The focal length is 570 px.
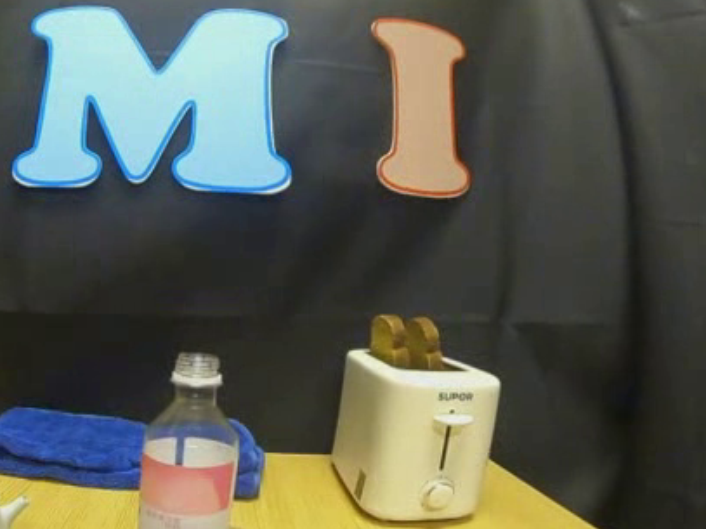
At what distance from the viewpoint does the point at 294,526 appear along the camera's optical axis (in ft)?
1.473

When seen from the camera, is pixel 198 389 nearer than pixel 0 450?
Yes

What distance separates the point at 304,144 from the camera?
2.351ft

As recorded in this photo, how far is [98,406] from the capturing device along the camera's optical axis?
1.989 ft

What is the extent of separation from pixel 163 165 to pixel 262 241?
0.163 m

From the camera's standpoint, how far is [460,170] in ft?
2.635

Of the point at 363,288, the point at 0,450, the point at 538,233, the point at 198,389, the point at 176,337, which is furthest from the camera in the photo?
the point at 538,233

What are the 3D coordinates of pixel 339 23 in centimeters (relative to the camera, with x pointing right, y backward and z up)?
(0.8, -76.9, 40.8)

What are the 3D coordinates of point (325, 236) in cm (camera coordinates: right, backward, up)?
(-3.4, -70.9, 4.0)

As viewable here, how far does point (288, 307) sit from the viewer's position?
688 mm

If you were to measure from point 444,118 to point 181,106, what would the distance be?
384mm

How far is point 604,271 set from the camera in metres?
0.858

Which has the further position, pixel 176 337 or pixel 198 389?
pixel 176 337

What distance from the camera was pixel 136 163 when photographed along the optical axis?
632 millimetres

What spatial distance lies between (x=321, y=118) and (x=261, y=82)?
0.098 meters

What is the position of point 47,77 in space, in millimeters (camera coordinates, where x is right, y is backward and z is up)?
(-373, -606, 292)

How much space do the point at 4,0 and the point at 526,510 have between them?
997mm

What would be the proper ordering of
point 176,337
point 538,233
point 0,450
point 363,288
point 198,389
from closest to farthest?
point 198,389 → point 0,450 → point 176,337 → point 363,288 → point 538,233

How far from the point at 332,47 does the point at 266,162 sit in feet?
0.782

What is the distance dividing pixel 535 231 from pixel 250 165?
441mm

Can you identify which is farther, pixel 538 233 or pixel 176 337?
pixel 538 233

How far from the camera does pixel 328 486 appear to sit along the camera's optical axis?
1.868 ft

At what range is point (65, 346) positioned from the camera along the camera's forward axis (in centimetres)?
59.3
